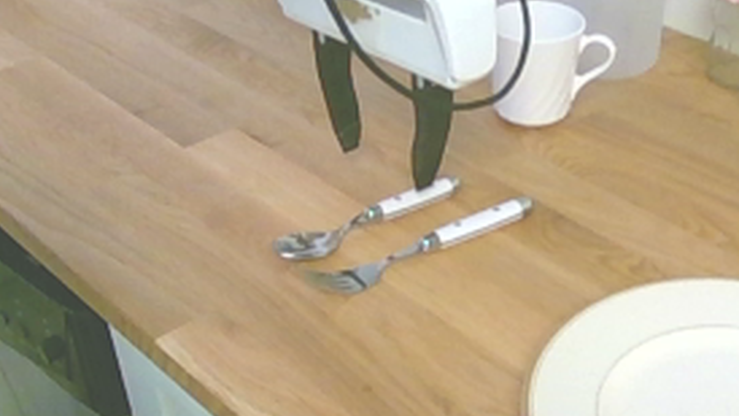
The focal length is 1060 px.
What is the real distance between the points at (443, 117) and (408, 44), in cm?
6.5
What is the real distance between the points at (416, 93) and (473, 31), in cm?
7.4
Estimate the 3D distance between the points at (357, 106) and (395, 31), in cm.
12.1
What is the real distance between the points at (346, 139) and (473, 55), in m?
0.177
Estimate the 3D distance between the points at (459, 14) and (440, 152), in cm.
12.9
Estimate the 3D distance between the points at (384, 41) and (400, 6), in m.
0.032
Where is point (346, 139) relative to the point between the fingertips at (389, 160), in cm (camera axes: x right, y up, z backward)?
-3.4, 1.9, -1.5
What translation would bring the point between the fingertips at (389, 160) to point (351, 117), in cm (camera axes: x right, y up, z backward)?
-3.0, 3.4, -0.9
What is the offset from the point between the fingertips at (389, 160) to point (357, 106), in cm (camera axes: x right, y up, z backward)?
-2.5, 4.2, -0.9
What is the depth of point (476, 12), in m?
0.664
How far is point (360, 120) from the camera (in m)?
0.819
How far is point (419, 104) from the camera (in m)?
0.726
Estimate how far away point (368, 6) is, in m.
0.710
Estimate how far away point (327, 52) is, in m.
0.781
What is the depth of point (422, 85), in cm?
71.4
